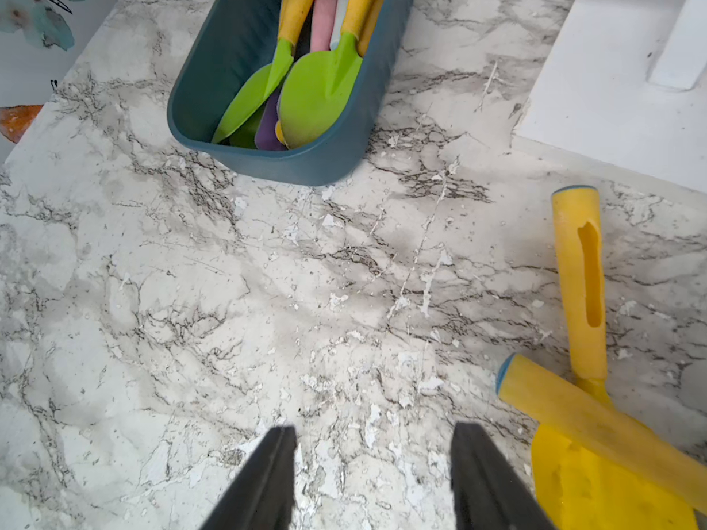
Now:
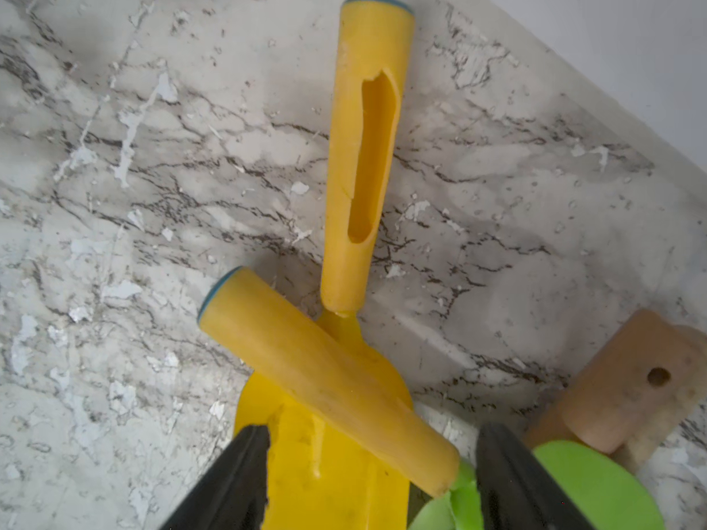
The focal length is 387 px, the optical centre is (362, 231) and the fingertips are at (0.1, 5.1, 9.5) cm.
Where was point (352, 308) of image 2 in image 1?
[601, 376]
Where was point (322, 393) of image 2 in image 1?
[599, 427]
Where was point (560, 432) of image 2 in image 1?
out of view
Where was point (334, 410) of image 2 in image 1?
[613, 441]
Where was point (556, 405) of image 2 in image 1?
out of view
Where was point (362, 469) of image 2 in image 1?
[647, 522]
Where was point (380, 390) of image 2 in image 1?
[644, 430]
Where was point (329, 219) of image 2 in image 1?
[571, 315]
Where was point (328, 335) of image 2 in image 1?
[588, 394]
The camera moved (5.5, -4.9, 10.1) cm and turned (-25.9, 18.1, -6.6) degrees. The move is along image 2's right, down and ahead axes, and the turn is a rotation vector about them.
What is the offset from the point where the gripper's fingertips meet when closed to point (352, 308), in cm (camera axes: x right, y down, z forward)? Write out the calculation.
Match in image 1: (601, 376)
Lens distortion: small, but non-square pixels can throw off triangulation
Depth ~ 14.5 cm
Right of the camera ~ -0.4 cm
Down from the camera ~ 2.7 cm
Offset = (right, down, depth) - fingertips = (-0.4, 2.7, 14.5) - (0.1, 5.1, 9.5) = (-0.5, -2.4, 5.0) cm
Between the fingers? no
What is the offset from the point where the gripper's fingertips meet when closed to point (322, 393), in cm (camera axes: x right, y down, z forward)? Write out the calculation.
Match in image 1: (599, 427)
Lens distortion: small
Without the rotation = (599, 427) rotated by (25.9, -18.1, 6.6) degrees = (428, 240)
Disparity in y = 240 - 393 = -153 px
Pixels from centre = 240 - 231 = 9 px
Depth = (focal length * move down - pixels from centre * move ahead) / disparity = (387 * (-4.9) - 9 * 10.1) / (-153) = (-1896.3 - 90.9) / (-153) = -1987.2 / (-153) = 13.0 cm
Right of the camera ~ -1.4 cm
Down from the camera ~ 5.1 cm
Offset = (right, down, depth) - fingertips = (-1.4, 5.1, 13.0) - (0.1, 5.1, 9.5) = (-1.5, 0.0, 3.5) cm
Between the fingers? no
